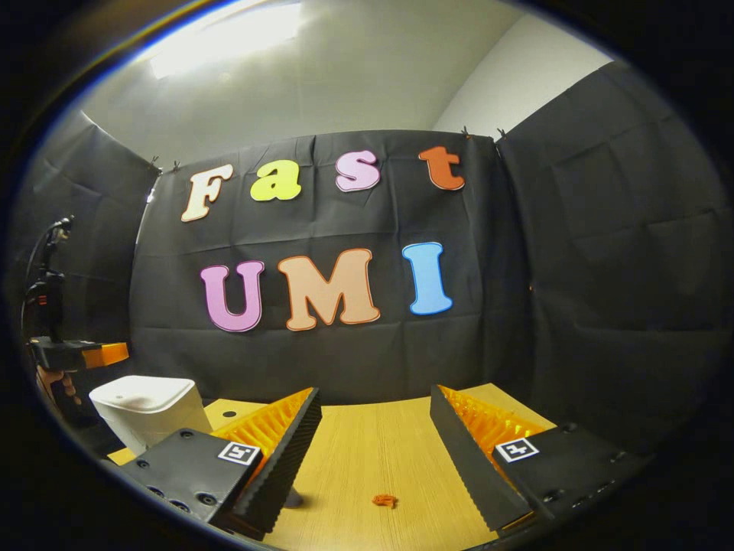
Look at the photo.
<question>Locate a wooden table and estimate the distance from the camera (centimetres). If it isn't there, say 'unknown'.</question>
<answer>x=377, y=451, 55.1 centimetres</answer>
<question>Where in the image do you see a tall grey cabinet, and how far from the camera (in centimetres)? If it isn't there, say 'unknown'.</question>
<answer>unknown</answer>
